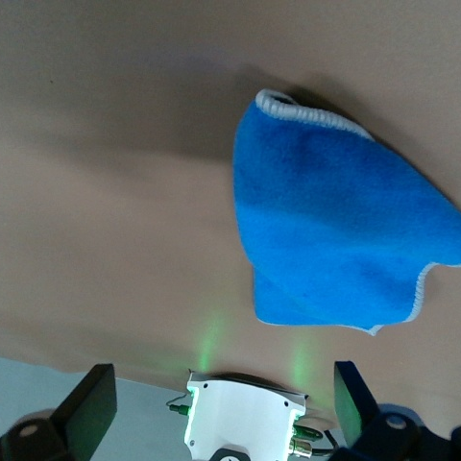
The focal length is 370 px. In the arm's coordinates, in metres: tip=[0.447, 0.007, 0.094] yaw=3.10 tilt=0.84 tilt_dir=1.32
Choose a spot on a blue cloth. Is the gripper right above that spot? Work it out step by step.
Blue cloth: at (343, 228)
Spot straight below the gripper: (257, 241)
Gap right in the picture ~ 0.042 m
Gap up in the picture ~ 0.025 m
Picture right, in the arm's axes = (cos(yaw), sin(yaw)) = (cos(3.10), sin(3.10)) = (-0.999, 0.042)
Picture up, in the arm's axes = (-sin(yaw), cos(yaw)) = (-0.042, -0.999)
Move = gap right * picture right + gap up * picture up = 0.042 * (-0.999, 0.042) + 0.025 * (-0.042, -0.999) = (-0.043, -0.023) m
Goal = tip + move = (0.447, 0.007) + (-0.043, -0.023) = (0.404, -0.016) m
Length of the move = sqrt((-0.043)**2 + (-0.023)**2) = 0.049 m
Lined up (within 0.02 m)? 0.049 >= 0.02, so no
